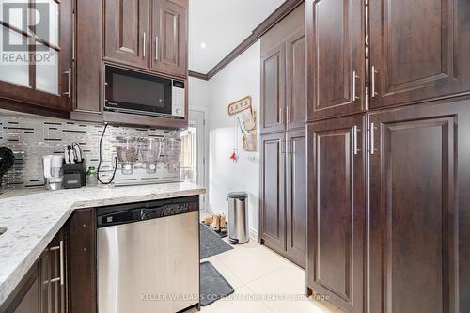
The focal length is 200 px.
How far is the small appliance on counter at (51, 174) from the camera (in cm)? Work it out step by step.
Opposite edges: (52, 155), (52, 190)
Real size: about 24.9 cm
Apparent size = 190 - 155 = 35 px
Distance = focal length * real size / apparent size = 200 * 24.9 / 35 = 142.3 cm
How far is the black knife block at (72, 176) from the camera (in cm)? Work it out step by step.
Opposite edges: (76, 162), (76, 188)
Real size: about 19.5 cm
Apparent size = 188 - 162 = 26 px
Distance = focal length * real size / apparent size = 200 * 19.5 / 26 = 150.0 cm
